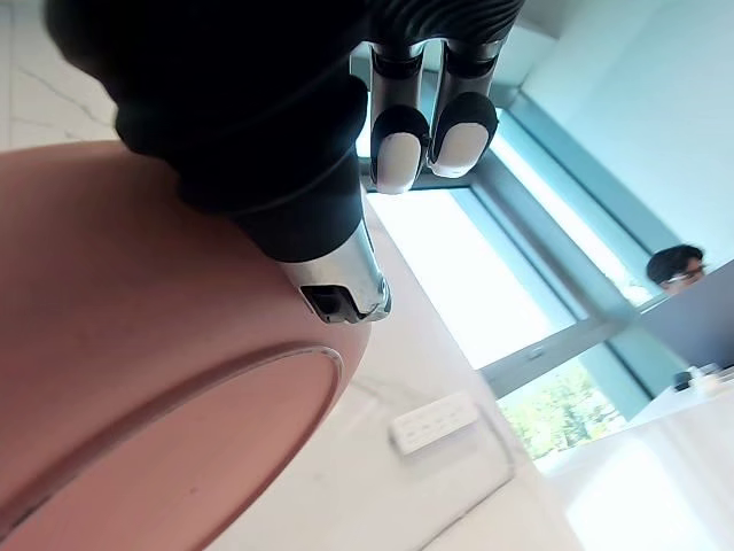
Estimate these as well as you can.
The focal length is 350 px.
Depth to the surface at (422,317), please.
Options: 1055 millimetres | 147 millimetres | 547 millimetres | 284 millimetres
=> 1055 millimetres
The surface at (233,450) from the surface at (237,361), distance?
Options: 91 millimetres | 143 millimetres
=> 91 millimetres
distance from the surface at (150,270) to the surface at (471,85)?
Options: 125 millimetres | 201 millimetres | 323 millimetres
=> 125 millimetres
